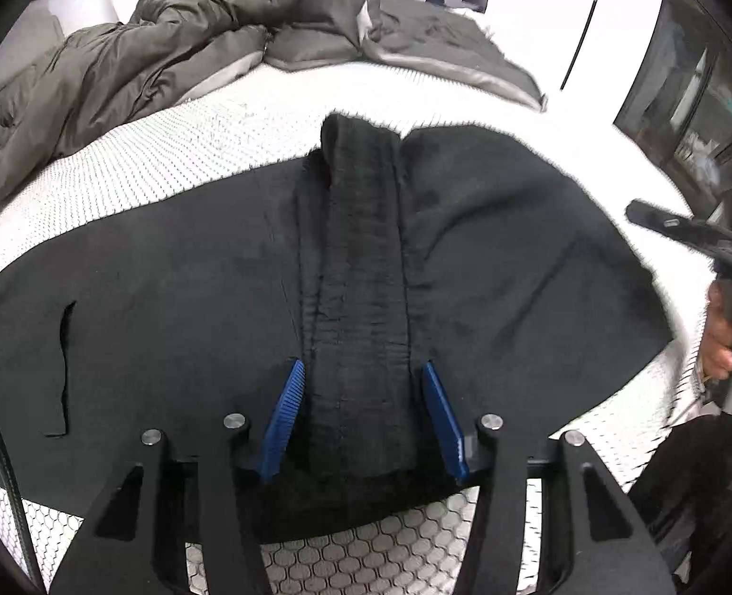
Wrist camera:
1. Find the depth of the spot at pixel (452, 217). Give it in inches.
6.5in
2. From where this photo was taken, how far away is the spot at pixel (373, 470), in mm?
98mm
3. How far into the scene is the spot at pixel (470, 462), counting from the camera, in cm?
6.4cm
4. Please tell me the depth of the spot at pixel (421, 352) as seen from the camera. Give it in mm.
125mm
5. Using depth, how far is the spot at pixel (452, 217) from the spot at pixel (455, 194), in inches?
0.6in
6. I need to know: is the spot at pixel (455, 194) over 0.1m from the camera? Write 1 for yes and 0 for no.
1
